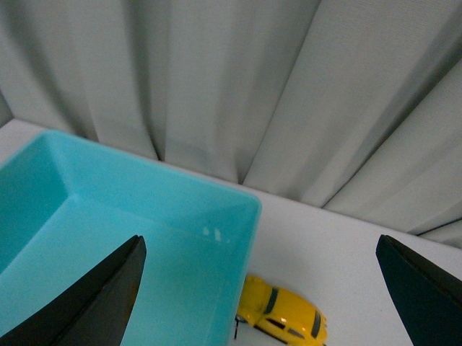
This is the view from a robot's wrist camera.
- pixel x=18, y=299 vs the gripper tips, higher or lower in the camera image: lower
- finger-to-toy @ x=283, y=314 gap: 22.3 centimetres
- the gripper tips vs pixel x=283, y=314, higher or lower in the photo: higher
